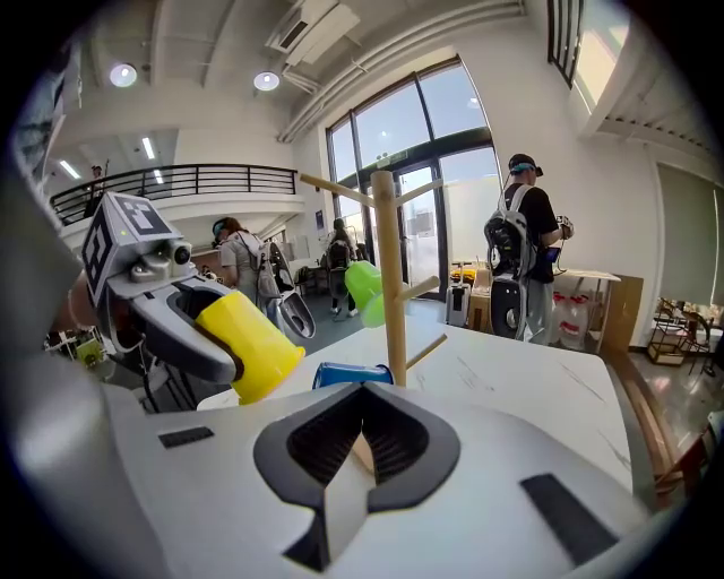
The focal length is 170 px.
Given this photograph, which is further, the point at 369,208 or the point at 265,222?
the point at 265,222

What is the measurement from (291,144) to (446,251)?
5.204m

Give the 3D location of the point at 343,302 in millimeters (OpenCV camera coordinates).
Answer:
(-364, 193, 2966)

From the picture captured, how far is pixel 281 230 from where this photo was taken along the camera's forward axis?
5423 millimetres

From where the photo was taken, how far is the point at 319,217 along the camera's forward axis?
12.871ft

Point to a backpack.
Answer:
(526, 243)

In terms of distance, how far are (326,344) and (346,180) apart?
3.444 meters

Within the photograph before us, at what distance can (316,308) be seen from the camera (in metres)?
3.414

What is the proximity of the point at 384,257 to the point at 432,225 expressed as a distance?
115.18 inches

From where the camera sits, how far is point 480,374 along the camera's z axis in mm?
307

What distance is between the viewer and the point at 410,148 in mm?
2393

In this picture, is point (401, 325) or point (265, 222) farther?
point (265, 222)

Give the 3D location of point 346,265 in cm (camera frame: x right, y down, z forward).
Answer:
(-25.1, -38.2, 244.1)

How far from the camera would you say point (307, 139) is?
11.513 feet

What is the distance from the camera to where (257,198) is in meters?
3.404

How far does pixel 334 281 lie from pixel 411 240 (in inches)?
63.30

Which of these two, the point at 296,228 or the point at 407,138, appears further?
the point at 296,228

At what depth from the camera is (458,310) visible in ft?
5.620
